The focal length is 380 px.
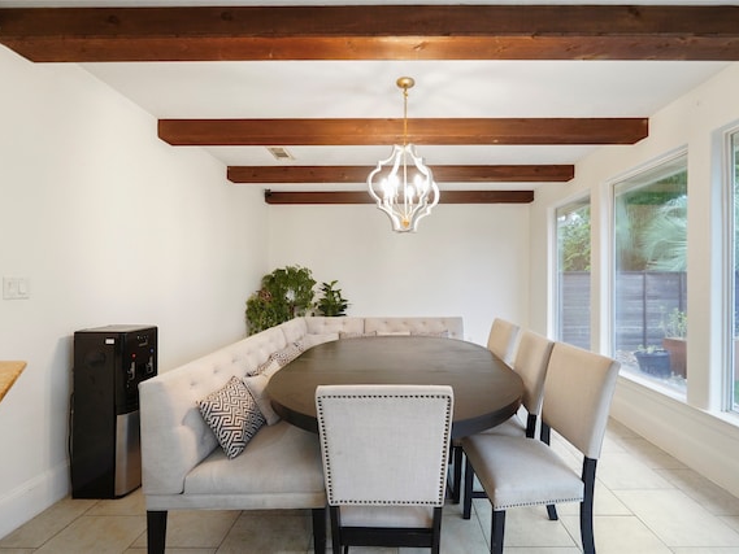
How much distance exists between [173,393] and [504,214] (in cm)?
532

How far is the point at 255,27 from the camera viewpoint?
1.82m

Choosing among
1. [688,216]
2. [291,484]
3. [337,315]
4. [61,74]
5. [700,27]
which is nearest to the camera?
[291,484]

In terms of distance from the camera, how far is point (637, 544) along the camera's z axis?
1.81 m

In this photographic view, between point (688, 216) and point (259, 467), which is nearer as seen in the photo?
point (259, 467)

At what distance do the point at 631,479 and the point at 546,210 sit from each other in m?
3.60

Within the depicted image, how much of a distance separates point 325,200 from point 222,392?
4107mm

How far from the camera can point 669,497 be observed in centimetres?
220

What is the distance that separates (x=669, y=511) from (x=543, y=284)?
11.5ft

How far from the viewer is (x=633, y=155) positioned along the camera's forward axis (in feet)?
10.9

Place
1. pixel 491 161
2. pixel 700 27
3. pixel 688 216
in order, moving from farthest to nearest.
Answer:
pixel 491 161 > pixel 688 216 > pixel 700 27

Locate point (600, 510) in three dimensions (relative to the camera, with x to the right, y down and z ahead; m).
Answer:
(1.25, 1.26, 2.07)

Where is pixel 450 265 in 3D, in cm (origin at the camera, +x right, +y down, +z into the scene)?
(122, -18, 578)

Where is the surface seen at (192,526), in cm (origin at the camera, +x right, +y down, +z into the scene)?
(-91, 128, 195)

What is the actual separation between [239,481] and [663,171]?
3751 mm

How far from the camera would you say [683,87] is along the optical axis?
8.49ft

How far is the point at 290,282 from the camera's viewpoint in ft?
17.5

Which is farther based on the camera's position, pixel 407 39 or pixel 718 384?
pixel 718 384

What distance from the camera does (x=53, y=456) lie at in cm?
214

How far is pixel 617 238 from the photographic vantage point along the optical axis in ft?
12.4

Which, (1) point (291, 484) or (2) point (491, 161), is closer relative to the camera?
(1) point (291, 484)

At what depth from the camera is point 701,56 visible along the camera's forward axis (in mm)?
1958

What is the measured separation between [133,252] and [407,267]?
3.82m
